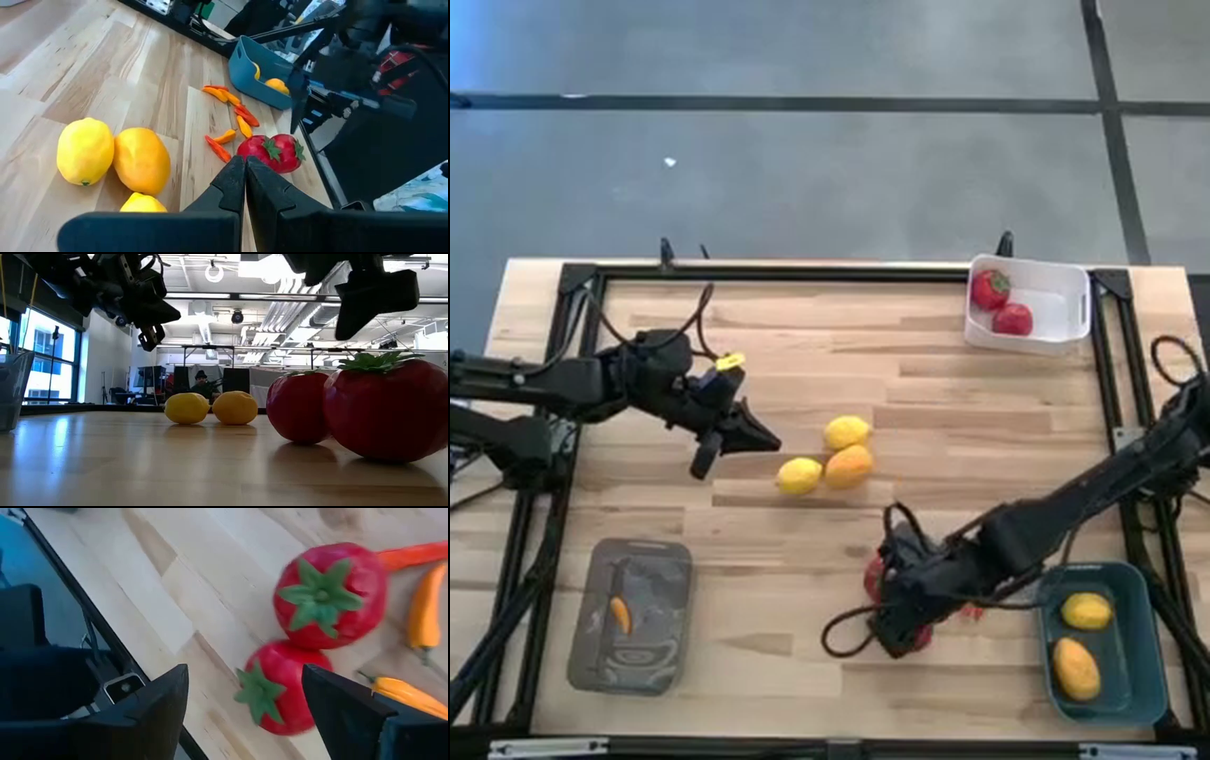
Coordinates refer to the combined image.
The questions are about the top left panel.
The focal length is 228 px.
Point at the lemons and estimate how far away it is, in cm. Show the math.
Position in the image: (142, 160)
Edges: (113, 159), (170, 163)
Size in the image = √((170 − 113)² + (163 − 159)²) = 57 px
True size ≈ 5.7 cm
Depth = focal length × true size ÷ size in the image = 228 × 5.7 ÷ 57 = 22.8 cm
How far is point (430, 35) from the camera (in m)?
0.236
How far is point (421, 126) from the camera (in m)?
1.680
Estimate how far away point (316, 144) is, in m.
2.571
